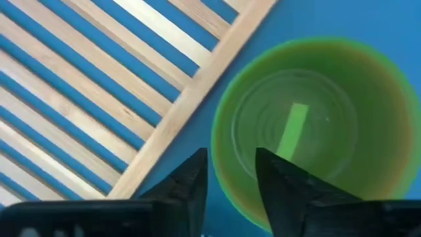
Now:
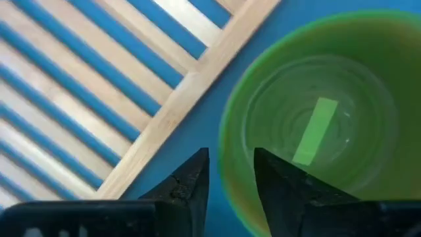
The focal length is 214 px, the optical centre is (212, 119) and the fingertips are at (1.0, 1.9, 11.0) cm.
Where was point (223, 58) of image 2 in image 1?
[214, 75]
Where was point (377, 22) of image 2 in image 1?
[331, 43]
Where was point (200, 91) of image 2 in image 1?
[196, 104]
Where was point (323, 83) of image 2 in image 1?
[295, 92]
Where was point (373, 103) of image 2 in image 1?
[340, 107]
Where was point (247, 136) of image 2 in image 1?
[237, 139]
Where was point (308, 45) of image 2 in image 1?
[281, 63]
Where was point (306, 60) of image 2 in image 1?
[280, 73]
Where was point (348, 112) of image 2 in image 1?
[318, 114]
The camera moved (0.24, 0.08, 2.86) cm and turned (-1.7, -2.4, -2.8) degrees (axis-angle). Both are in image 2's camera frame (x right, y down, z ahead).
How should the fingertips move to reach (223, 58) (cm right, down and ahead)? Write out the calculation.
In image 1: (214, 75)
Lens distortion: small
Without the rotation = (214, 75) rotated by (1.7, 2.4, 2.8) degrees = (225, 69)
Shift in y = 69 - 58 = 11 px
Pixels from centre = 69 - 119 = -50 px
Depth = (focal length * move down - pixels from centre * move ahead) / shift = (214 * 0.08 - (-50) * 2.86) / 11 = (17.12 - (-143)) / 11 = 160.12 / 11 = 14.6 cm
Right of the camera = (x - centre x) * depth / focal length = (223 - 212) * 14.6 / 214 = 0.8 cm
Down from the camera = (y - centre y) * depth / focal length = (58 - 119) * 14.6 / 214 = -4.2 cm
Offset = (right, down, depth) - fingertips = (0.8, -4.2, 14.6) - (1.0, 1.9, 11.0) = (-0.2, -6.1, 3.6) cm
Would the fingertips close on that exact spot? no
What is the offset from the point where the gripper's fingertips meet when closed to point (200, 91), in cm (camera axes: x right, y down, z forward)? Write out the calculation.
In image 1: (196, 104)
Lens distortion: small
Without the rotation = (196, 104) rotated by (1.7, 2.4, 2.8) degrees = (206, 97)
Shift in x = 206 - 200 = 6 px, too small to triangulate
Depth ≈ 15.0 cm
Right of the camera = (x - centre x) * depth / focal length = (200 - 212) * 15.0 / 214 = -0.8 cm
Down from the camera = (y - centre y) * depth / focal length = (91 - 119) * 15.0 / 214 = -2.0 cm
Offset = (right, down, depth) - fingertips = (-0.8, -2.0, 15.0) - (1.0, 1.9, 11.0) = (-1.8, -3.9, 4.0) cm
Would the fingertips close on that exact spot? no
